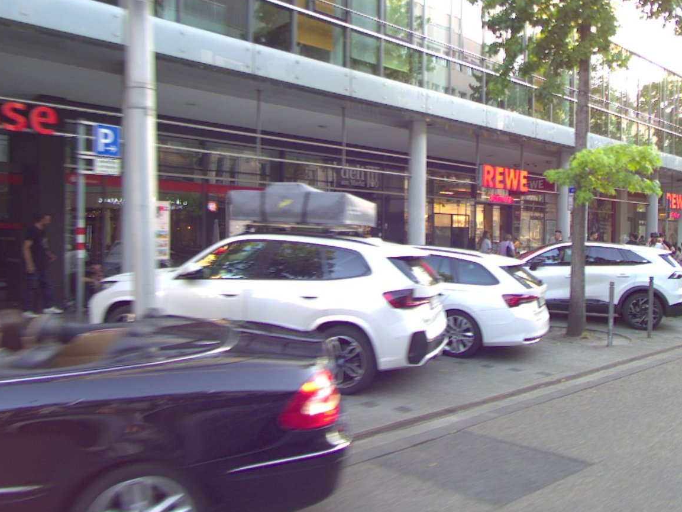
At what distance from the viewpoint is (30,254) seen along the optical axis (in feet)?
33.8

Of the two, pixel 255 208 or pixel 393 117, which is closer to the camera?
pixel 255 208

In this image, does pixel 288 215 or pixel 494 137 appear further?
pixel 494 137

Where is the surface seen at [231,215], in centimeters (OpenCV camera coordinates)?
(-127, -46, 686)

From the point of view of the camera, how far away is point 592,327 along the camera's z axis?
426 inches

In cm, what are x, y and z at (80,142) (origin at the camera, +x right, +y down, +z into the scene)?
(-345, -145, 785)

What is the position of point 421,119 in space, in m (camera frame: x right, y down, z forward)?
(1.82, -2.95, 13.07)

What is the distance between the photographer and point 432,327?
6442mm

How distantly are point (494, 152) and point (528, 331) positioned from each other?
10550mm

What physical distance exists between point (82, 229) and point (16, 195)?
568cm

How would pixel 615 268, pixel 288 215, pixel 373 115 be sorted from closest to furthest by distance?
pixel 288 215 → pixel 615 268 → pixel 373 115

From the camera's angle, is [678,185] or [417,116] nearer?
[417,116]

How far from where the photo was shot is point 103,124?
1164cm

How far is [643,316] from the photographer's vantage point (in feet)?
36.1

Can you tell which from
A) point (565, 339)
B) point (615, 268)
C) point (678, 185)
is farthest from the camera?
point (678, 185)

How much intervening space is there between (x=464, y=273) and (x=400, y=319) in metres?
2.46

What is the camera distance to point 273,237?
22.0 ft

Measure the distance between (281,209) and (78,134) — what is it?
381 cm

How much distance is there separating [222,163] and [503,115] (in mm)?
8325

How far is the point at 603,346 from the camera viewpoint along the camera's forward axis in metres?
9.01

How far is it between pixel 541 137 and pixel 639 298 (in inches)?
224

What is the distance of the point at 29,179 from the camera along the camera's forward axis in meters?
11.4

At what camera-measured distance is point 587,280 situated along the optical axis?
36.9 feet
